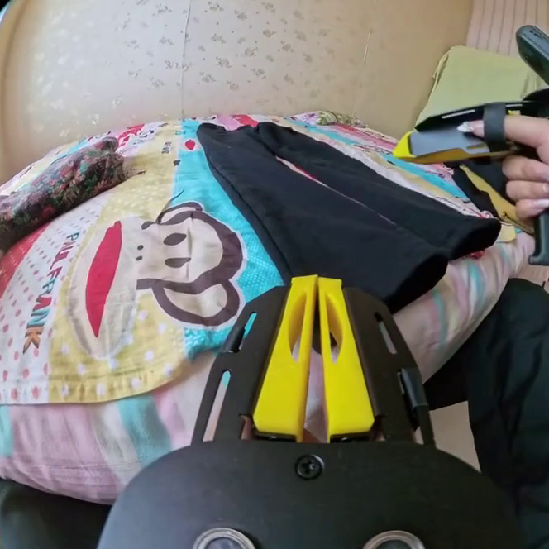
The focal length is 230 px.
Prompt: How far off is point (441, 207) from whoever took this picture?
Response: Roughly 35.3 cm

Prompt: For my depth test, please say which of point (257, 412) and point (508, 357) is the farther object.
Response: Point (508, 357)

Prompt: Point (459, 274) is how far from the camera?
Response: Roughly 27.7 cm

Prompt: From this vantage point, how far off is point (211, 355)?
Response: Roughly 18.3 cm

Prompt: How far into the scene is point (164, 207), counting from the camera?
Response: Roughly 36.8 cm

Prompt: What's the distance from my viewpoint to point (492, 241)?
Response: Roughly 29.3 cm

